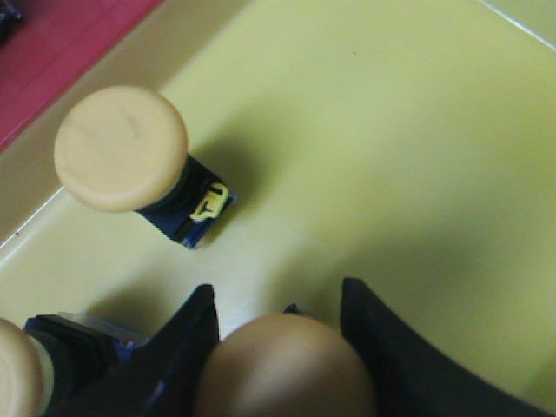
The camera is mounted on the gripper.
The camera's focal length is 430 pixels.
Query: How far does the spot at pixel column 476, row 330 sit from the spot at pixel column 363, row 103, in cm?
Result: ~10.7cm
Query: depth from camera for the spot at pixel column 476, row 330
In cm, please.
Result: About 16.8cm from the camera.
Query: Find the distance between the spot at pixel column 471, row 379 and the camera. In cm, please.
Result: The camera is 7.0cm from the spot at pixel column 471, row 379.
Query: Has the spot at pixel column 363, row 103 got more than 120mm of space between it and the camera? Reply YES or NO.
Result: YES
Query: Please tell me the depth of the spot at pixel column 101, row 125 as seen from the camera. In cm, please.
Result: Around 12.4cm.
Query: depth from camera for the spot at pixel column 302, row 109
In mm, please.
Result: It's about 200mm away.
